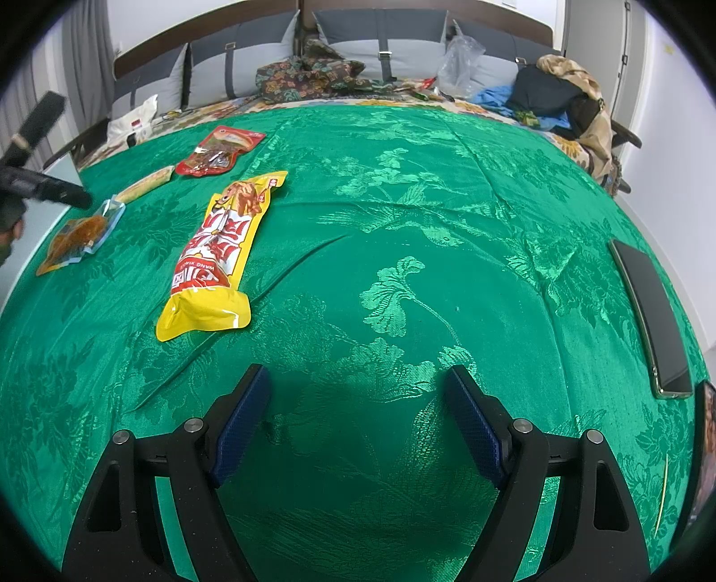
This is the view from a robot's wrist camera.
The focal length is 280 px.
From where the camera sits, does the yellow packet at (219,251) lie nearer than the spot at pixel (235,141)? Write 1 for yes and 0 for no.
1

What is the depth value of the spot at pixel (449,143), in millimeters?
293 millimeters

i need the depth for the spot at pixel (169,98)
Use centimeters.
87.5 centimeters

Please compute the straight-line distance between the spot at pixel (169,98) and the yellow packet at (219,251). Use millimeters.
1478 millimeters

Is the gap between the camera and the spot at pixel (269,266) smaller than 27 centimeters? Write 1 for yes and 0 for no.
1

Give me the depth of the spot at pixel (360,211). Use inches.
7.7 inches

